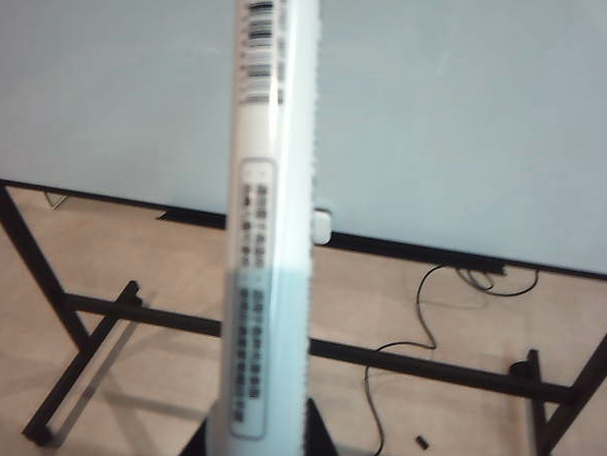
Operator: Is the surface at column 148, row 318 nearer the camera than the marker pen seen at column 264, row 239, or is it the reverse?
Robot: the marker pen seen at column 264, row 239
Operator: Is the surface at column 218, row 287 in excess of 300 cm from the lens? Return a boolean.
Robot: false
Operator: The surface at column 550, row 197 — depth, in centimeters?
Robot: approximately 64.1 cm
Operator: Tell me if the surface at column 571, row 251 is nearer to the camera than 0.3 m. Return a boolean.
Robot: false
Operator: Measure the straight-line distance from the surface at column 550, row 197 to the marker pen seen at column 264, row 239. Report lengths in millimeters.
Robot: approximately 667 mm
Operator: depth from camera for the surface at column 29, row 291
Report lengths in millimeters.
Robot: approximately 1639 mm
